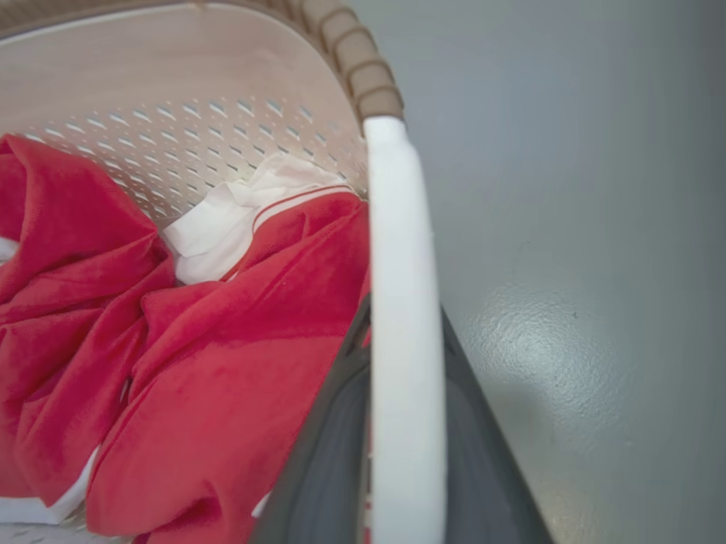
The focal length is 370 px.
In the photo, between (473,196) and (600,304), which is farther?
(473,196)

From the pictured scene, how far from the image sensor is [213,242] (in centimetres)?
20.2

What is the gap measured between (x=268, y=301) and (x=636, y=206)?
0.613ft

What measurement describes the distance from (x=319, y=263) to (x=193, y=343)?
0.224ft

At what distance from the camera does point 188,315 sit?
164mm

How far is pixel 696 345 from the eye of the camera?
0.16 meters

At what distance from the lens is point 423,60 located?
232 mm

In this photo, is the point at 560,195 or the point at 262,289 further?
the point at 560,195

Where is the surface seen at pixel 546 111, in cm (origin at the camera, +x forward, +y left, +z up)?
(20.3, -10.5, 9.2)

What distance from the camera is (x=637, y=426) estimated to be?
0.533 ft

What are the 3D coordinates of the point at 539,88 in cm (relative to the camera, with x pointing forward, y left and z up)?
(20.7, -10.3, 10.7)

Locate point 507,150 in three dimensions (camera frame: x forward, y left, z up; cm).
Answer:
(20.5, -8.3, 6.9)

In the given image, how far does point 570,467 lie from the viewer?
0.17m

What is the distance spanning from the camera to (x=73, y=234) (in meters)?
0.18

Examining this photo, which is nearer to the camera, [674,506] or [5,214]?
[674,506]

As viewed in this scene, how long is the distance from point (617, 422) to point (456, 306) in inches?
3.64

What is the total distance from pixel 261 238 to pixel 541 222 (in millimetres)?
144

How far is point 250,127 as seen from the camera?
6.22 inches

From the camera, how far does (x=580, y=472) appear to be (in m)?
0.17

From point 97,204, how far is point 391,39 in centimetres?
19.9
